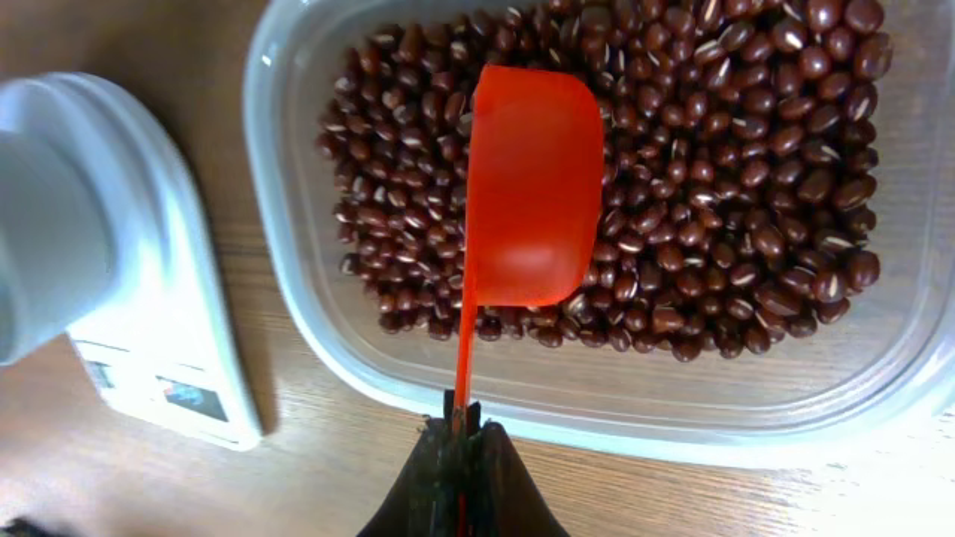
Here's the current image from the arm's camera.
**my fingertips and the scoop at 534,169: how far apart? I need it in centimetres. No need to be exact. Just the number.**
6

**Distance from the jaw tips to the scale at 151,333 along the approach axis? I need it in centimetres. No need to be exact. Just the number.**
17

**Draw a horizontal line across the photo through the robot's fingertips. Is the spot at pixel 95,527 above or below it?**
below

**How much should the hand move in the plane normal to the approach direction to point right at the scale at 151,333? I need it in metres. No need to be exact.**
0.19 left; 0.08 down

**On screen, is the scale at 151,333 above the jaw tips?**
yes

